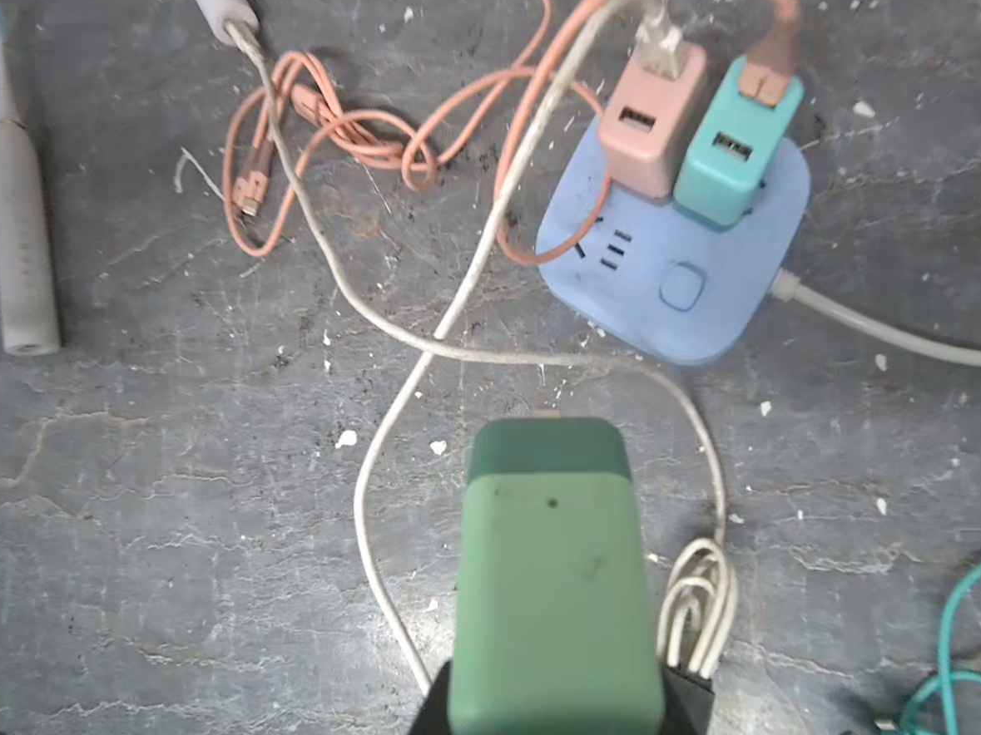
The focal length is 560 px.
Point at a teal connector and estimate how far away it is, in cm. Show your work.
Location: (740, 135)
Edge pixels: (699, 125), (770, 160)
Span in pixels = sqrt((770 - 699)^2 + (160 - 125)^2) = 79 px
Physical span ≈ 2.5 cm
Distance from the camera = focal length * physical span / span in pixels = 560 * 2.5 / 79 = 17.7 cm
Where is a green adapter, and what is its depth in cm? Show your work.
Location: (557, 689)
Edge pixels: (454, 643), (654, 643)
Span in pixels = 654 - 454 = 200 px
Physical span ≈ 2.5 cm
Distance from the camera = focal length * physical span / span in pixels = 560 * 2.5 / 200 = 7.0 cm
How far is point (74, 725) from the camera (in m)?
0.316
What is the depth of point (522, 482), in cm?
8.5
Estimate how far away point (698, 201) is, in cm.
20.3
